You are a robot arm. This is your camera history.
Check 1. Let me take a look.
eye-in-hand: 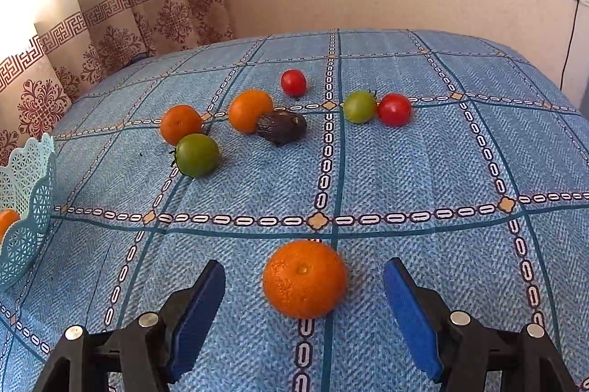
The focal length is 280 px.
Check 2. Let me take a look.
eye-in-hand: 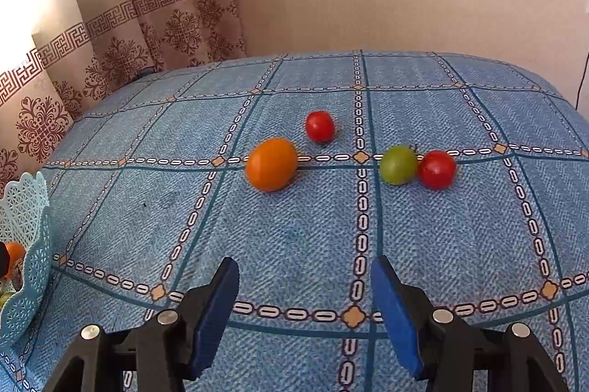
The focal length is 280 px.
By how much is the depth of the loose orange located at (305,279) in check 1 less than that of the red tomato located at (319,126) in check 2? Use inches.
4.3 in
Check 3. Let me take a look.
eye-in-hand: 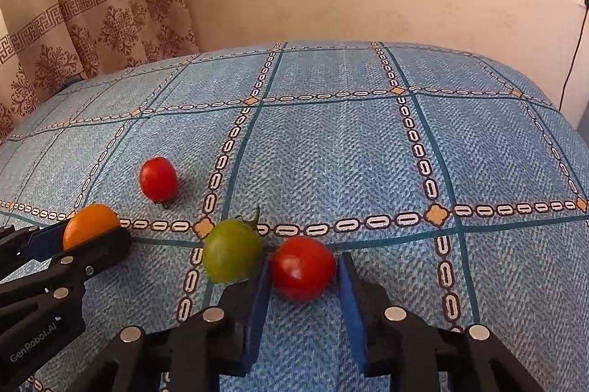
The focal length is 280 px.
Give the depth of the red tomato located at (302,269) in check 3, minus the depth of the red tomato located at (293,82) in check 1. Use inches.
-5.7 in
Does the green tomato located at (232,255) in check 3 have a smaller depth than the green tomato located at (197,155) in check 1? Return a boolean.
true
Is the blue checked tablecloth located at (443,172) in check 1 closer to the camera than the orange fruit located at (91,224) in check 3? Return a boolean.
false
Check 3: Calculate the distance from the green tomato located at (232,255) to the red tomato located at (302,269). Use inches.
1.2 in
